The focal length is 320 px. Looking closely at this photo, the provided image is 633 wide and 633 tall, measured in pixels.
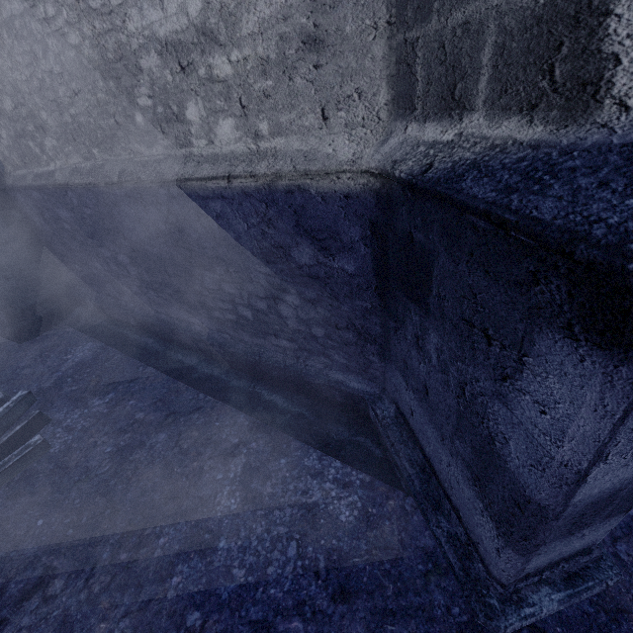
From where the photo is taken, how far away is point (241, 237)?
105 inches

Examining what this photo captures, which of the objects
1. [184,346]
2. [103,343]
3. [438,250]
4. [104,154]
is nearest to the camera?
[438,250]

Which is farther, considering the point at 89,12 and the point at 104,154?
the point at 104,154

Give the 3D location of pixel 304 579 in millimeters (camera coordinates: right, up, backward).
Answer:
(-90, -1906, -2297)

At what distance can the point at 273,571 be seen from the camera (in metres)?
2.36

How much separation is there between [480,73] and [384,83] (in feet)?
2.33

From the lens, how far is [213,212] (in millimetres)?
2678

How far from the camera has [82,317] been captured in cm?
581

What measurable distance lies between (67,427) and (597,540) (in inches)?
196

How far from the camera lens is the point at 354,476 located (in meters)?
2.85

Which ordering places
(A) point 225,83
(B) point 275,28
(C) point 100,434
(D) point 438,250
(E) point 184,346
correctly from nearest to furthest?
1. (D) point 438,250
2. (B) point 275,28
3. (A) point 225,83
4. (C) point 100,434
5. (E) point 184,346

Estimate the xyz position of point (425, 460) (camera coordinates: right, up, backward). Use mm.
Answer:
(784, -1032, -2270)

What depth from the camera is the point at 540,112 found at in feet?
3.02

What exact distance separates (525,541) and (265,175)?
247 centimetres

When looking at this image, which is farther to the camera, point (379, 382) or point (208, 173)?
point (379, 382)

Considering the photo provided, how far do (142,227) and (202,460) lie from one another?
253 centimetres

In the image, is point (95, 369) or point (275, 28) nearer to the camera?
point (275, 28)

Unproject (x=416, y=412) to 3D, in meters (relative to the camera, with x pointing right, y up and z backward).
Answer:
(0.70, -0.68, -2.22)

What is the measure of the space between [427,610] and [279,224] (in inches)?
111

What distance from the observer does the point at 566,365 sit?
0.91 m

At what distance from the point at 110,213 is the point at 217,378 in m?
2.31

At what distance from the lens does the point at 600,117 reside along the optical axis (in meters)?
0.77

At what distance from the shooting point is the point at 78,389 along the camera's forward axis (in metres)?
4.34
